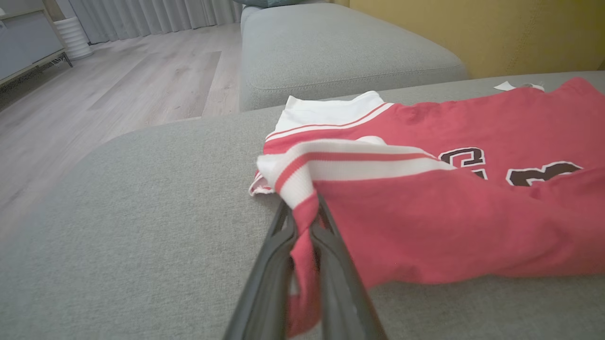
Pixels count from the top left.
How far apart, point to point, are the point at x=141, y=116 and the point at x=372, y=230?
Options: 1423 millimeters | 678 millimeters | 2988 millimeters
1423 millimeters
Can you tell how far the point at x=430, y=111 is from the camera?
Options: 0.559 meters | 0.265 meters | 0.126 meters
0.265 meters
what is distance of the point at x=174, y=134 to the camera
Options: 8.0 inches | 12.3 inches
12.3 inches
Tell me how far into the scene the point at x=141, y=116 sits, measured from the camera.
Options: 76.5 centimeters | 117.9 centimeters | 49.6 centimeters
117.9 centimeters
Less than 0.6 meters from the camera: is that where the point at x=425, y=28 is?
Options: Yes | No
No
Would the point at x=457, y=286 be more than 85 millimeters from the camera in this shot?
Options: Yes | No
Yes
